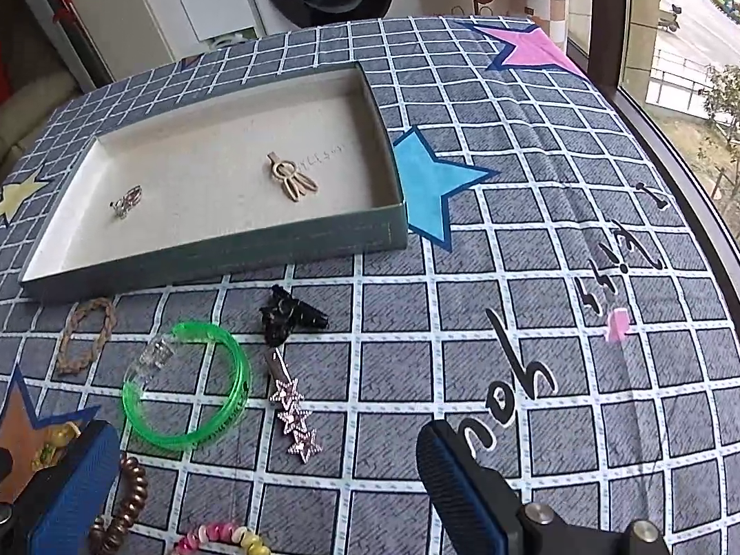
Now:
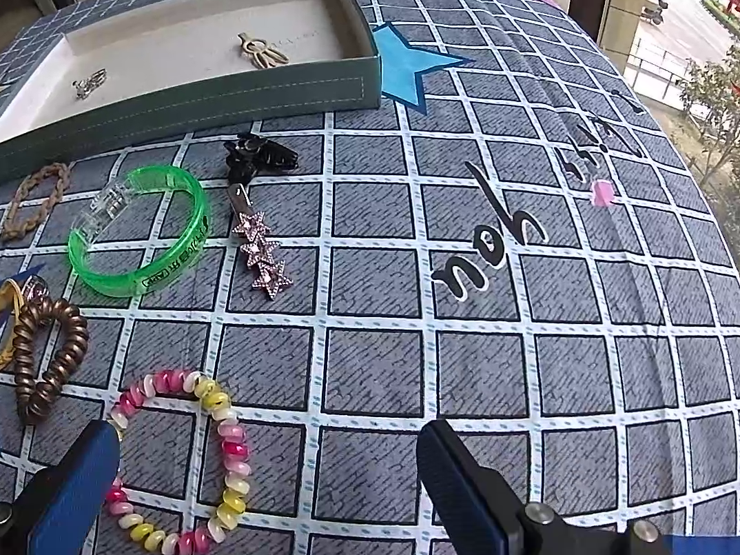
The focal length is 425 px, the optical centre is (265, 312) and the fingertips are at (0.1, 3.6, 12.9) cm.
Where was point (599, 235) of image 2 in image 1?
[609, 375]
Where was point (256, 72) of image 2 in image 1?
[286, 217]
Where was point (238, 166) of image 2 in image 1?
[273, 329]
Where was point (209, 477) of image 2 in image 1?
out of view
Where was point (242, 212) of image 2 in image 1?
[278, 378]
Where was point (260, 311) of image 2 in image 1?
[295, 473]
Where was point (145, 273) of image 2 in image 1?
[194, 437]
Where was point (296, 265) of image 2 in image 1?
[326, 429]
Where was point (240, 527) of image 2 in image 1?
out of view
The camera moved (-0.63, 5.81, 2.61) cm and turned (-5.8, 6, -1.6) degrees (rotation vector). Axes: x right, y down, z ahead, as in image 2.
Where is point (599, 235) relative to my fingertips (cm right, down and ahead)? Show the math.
Same point in image 1: (609, 375)
Lens distortion: too large to triangulate
Depth by eye: about 16.0 cm
Right of the camera: about 16.6 cm
Down from the camera: about -3.9 cm
From the fingertips = (right, down, depth) - fingertips = (16.6, -3.9, 16.0) - (0.1, 3.6, 12.9) = (16.5, -7.5, 3.1) cm
Would the fingertips close on that exact spot? no
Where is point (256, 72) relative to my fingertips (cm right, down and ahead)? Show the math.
Same point in image 1: (286, 217)
Lens distortion: too large to triangulate
Depth by eye: about 20.6 cm
Right of the camera: about -0.5 cm
Down from the camera: about -13.1 cm
From the fingertips = (right, down, depth) - fingertips = (-0.5, -13.1, 20.6) - (0.1, 3.6, 12.9) = (-0.6, -16.7, 7.7) cm
Would the fingertips close on that exact spot? no
